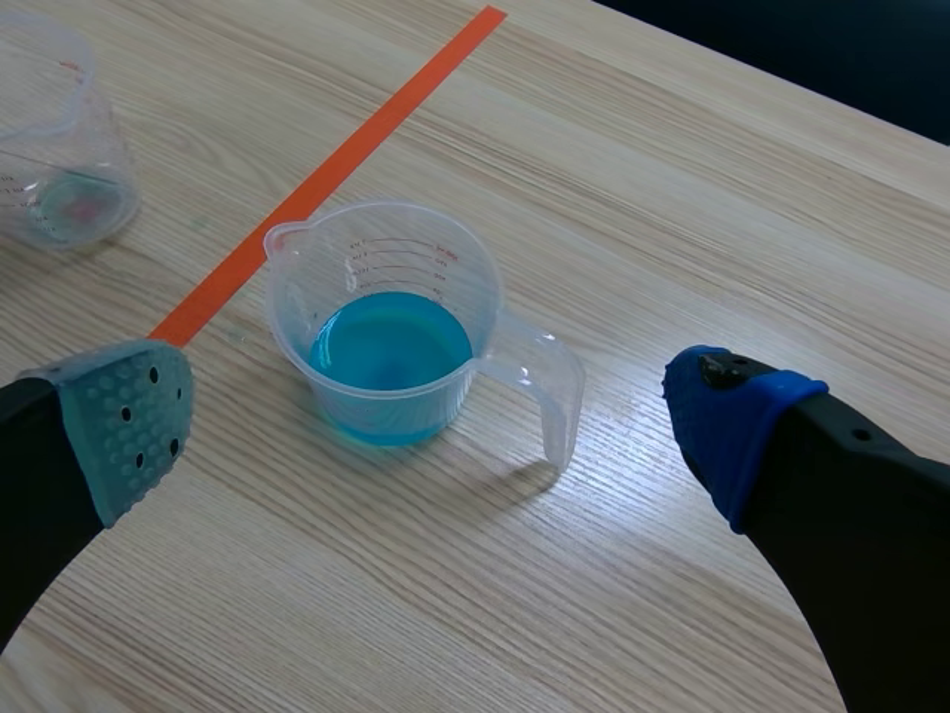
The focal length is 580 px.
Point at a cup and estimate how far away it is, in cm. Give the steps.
Location: (358, 251)
Opposite edges: (405, 442), (438, 213)
Span in pixels = √((438 − 405)² + (442 − 213)²) = 231 px
Actual span ≈ 10.4 cm
Depth = focal length × actual span ÷ span in pixels = 580 × 10.4 ÷ 231 = 26.1 cm
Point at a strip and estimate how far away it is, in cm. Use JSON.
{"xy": [202, 303], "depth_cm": 31.3}
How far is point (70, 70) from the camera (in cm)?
29.2
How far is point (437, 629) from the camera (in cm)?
24.8
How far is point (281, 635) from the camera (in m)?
0.242
